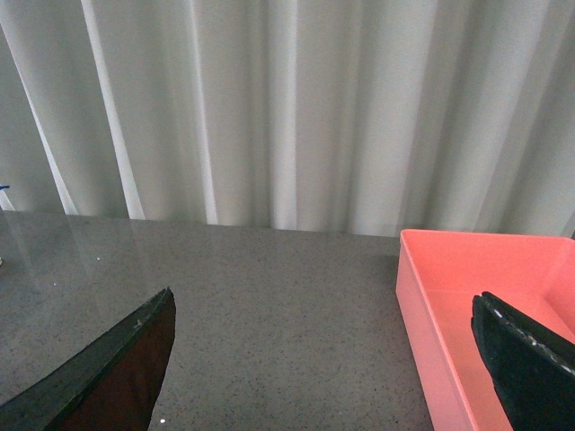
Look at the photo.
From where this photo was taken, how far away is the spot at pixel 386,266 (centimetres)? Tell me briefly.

The spot at pixel 386,266 is at a depth of 62.6 cm.

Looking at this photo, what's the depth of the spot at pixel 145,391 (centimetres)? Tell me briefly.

Seen from the camera, the spot at pixel 145,391 lies at a depth of 8.4 cm.

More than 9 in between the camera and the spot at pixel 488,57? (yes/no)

yes

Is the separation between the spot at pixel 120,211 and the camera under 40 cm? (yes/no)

no

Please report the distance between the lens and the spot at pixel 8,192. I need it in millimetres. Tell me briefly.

The spot at pixel 8,192 lies at roughly 782 mm from the camera.

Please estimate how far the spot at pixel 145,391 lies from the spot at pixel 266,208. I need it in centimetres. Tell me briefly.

Straight-line distance, the spot at pixel 145,391 to the spot at pixel 266,208: 67.7 cm.

